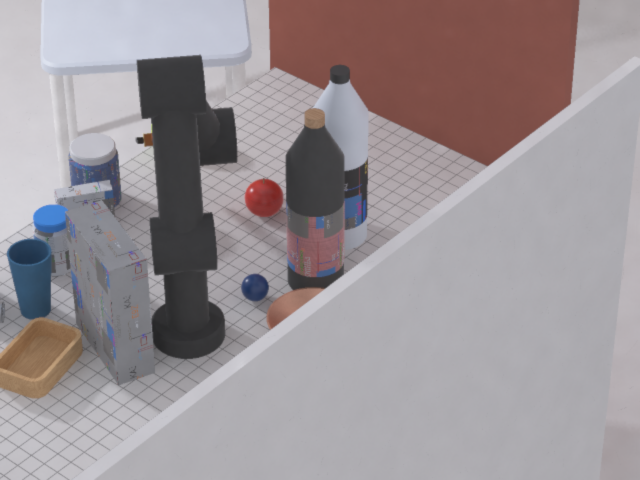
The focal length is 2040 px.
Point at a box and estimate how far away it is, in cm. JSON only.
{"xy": [110, 291], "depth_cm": 286.9}
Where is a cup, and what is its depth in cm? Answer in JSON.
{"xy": [31, 276], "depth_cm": 303.6}
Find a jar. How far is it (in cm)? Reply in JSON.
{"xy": [53, 235], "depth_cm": 312.5}
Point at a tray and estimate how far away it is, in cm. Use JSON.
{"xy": [39, 357], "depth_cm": 302.4}
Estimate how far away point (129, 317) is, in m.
2.914
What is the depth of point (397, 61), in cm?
342.8
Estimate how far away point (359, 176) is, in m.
3.154
